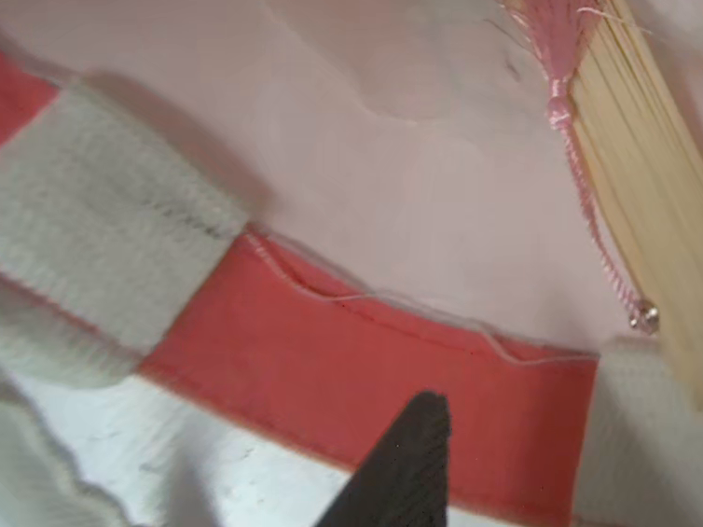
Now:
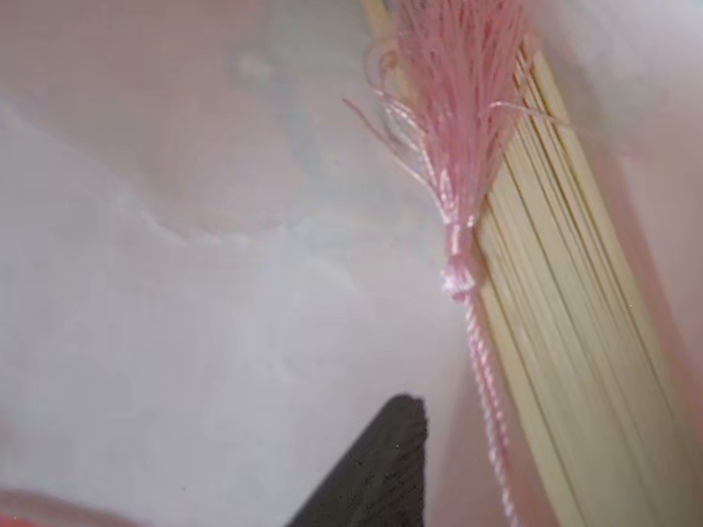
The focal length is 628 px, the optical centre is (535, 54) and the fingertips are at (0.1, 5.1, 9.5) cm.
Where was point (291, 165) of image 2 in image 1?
[442, 82]
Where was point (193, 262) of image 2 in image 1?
[384, 131]
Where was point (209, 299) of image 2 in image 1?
[394, 155]
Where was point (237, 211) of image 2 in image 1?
[408, 104]
